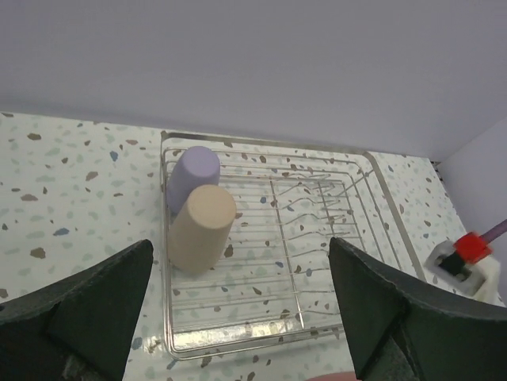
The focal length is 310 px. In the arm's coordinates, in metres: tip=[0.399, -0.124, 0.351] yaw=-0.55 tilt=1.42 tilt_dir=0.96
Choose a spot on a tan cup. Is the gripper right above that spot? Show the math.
Tan cup: at (200, 230)
Going straight down, the gripper lands at: (166, 338)
Offset right in the image ≈ 0.009 m
Offset up in the image ≈ 0.098 m
Image right, in the arm's axes = (cos(yaw), sin(yaw)) = (cos(-0.55), sin(-0.55)) = (0.853, -0.523)
Image up, in the arm's axes = (-sin(yaw), cos(yaw)) = (0.523, 0.853)
Move = offset right × image right + offset up × image up = 0.009 × (0.853, -0.523) + 0.098 × (0.523, 0.853) = (0.059, 0.079) m
Target = tip + move = (0.399, -0.124) + (0.059, 0.079) = (0.458, -0.045) m
Length of the move = √(0.059² + 0.079²) = 0.099 m
Lined up (within 0.02 m)? 0.099 ≥ 0.02, so no
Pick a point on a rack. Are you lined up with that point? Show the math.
Rack: at (266, 295)
Going straight down, the gripper lands at: (166, 338)
Offset right in the image ≈ 0.148 m
Offset up in the image ≈ 0.070 m
Image right, in the arm's axes = (cos(yaw), sin(yaw)) = (cos(-0.55), sin(-0.55)) = (0.853, -0.523)
Image up, in the arm's axes = (-sin(yaw), cos(yaw)) = (0.523, 0.853)
Move = offset right × image right + offset up × image up = 0.148 × (0.853, -0.523) + 0.070 × (0.523, 0.853) = (0.163, -0.018) m
Target = tip + move = (0.399, -0.124) + (0.163, -0.018) = (0.562, -0.142) m
Length of the move = √(0.163² + (-0.018)²) = 0.164 m
Lined up (within 0.02 m)? 0.164 ≥ 0.02, so no
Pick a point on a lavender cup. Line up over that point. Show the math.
Lavender cup: at (196, 170)
Going straight down, the gripper lands at: (166, 338)
Offset right in the image ≈ -0.003 m
Offset up in the image ≈ 0.189 m
Image right, in the arm's axes = (cos(yaw), sin(yaw)) = (cos(-0.55), sin(-0.55)) = (0.853, -0.523)
Image up, in the arm's axes = (-sin(yaw), cos(yaw)) = (0.523, 0.853)
Move = offset right × image right + offset up × image up = -0.003 × (0.853, -0.523) + 0.189 × (0.523, 0.853) = (0.096, 0.163) m
Target = tip + move = (0.399, -0.124) + (0.096, 0.163) = (0.495, 0.039) m
Length of the move = √(0.096² + 0.163²) = 0.189 m
Lined up already (within 0.02 m)? 0.189 ≥ 0.02, so no
